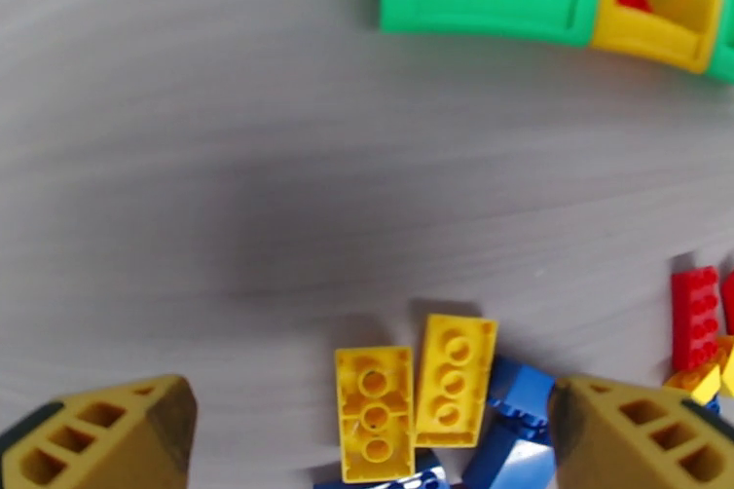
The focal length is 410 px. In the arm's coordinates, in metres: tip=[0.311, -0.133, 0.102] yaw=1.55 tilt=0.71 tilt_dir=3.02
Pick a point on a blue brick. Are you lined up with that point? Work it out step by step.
Blue brick: at (508, 475)
Where the gripper would land if lowered vertically: (352, 362)
Gap right in the picture ≈ 0.069 m
Gap up in the picture ≈ -0.060 m
Picture right, in the arm's axes = (cos(yaw), sin(yaw)) = (cos(1.55), sin(1.55)) = (0.021, 1.000)
Picture up, in the arm's axes = (-sin(yaw), cos(yaw)) = (-1.000, 0.021)
Move = gap right × picture right + gap up × picture up = 0.069 × (0.021, 1.000) + (-0.060) × (-1.000, 0.021) = (0.061, 0.068) m
Target = tip + move = (0.311, -0.133) + (0.061, 0.068) = (0.372, -0.065) m
Length of the move = √(0.061² + 0.068²) = 0.091 m
Lined up (within 0.02 m)? 0.091 ≥ 0.02, so no
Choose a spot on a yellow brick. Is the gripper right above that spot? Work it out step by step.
Yellow brick: at (459, 344)
Where the gripper would land if lowered vertically: (352, 362)
Gap right in the picture ≈ 0.050 m
Gap up in the picture ≈ 0.005 m
Picture right, in the arm's axes = (cos(yaw), sin(yaw)) = (cos(1.55), sin(1.55)) = (0.021, 1.000)
Picture up, in the arm's axes = (-sin(yaw), cos(yaw)) = (-1.000, 0.021)
Move = gap right × picture right + gap up × picture up = 0.050 × (0.021, 1.000) + 0.005 × (-1.000, 0.021) = (-0.004, 0.050) m
Target = tip + move = (0.311, -0.133) + (-0.004, 0.050) = (0.307, -0.083) m
Length of the move = √((-0.004)² + 0.050²) = 0.050 m
Lined up (within 0.02 m)? 0.050 ≥ 0.02, so no
